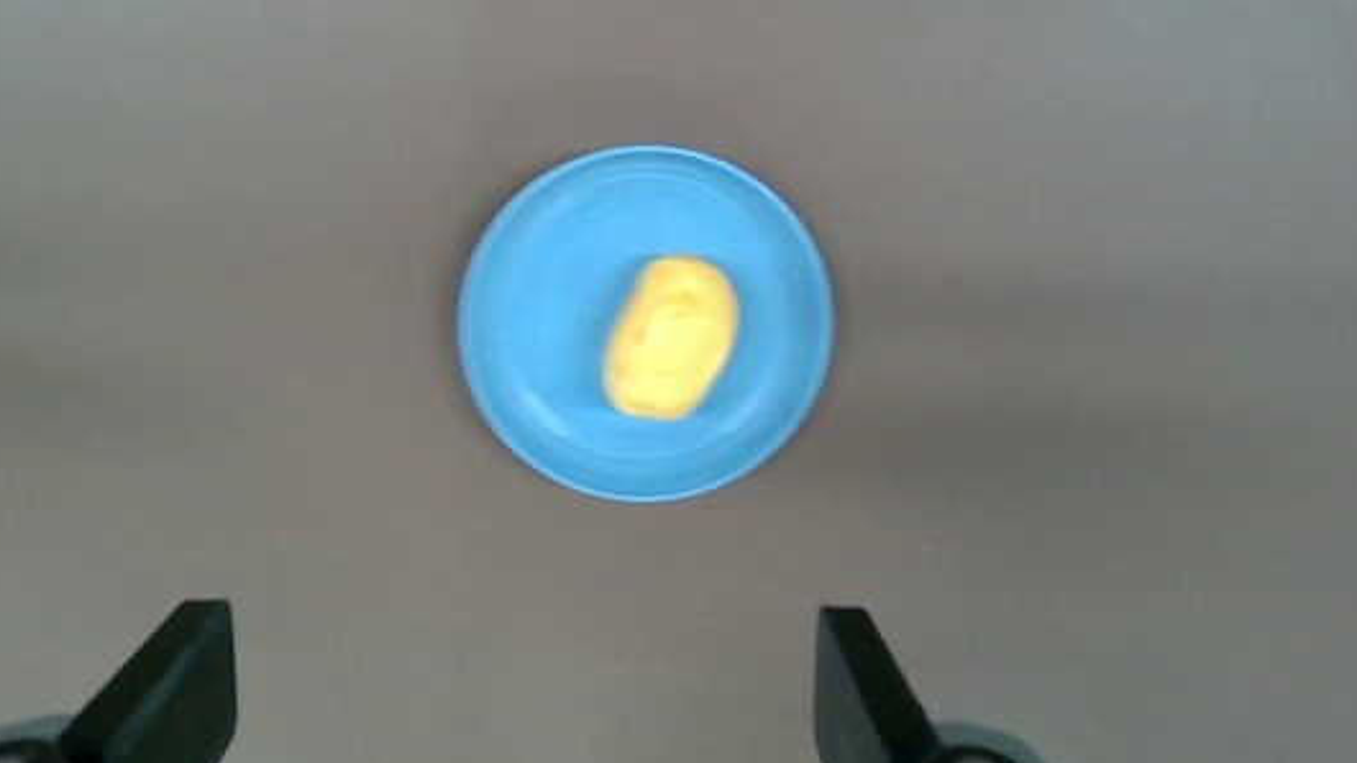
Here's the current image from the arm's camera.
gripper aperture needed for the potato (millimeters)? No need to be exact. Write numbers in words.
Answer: sixty millimetres
